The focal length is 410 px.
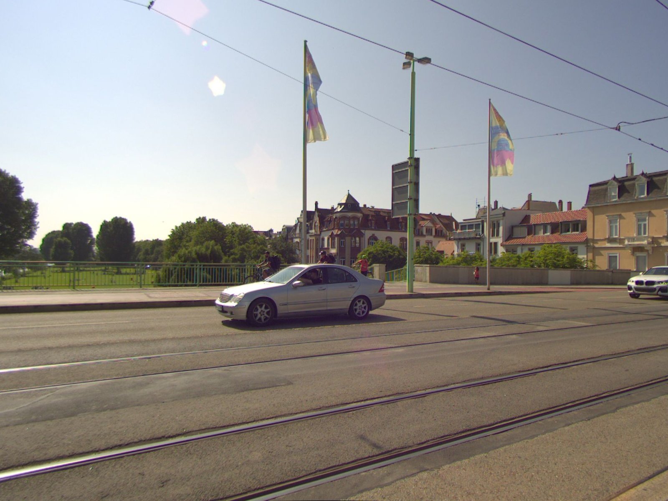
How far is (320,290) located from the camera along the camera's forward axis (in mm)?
10001

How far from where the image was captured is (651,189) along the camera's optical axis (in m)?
41.6

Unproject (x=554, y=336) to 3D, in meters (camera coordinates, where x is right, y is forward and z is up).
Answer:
(4.15, 7.78, -1.56)

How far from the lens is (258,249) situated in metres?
67.0

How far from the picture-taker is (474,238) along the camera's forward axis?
2525 inches

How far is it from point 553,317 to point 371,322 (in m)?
5.23

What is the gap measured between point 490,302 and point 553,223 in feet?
147

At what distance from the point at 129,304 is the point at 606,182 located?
164 ft

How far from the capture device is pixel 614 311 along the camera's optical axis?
1229 centimetres

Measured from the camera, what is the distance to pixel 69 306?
11.9 m

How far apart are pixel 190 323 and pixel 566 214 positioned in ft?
183

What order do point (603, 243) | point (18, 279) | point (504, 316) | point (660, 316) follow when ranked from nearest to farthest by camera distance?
point (504, 316)
point (660, 316)
point (18, 279)
point (603, 243)

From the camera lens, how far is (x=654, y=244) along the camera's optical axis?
4132 cm

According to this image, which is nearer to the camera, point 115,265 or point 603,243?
point 115,265

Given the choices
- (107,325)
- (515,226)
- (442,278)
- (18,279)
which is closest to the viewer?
(107,325)

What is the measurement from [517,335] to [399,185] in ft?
43.8

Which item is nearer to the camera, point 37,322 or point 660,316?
point 37,322

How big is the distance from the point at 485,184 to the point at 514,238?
38.4 meters

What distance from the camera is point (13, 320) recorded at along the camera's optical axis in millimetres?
9222

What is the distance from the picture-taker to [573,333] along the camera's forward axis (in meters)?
8.12

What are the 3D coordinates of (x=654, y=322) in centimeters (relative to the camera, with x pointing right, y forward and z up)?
(769, 993, -167)

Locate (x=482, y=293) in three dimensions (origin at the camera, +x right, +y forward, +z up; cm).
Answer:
(715, 1991, -200)

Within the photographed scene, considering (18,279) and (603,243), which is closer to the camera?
(18,279)
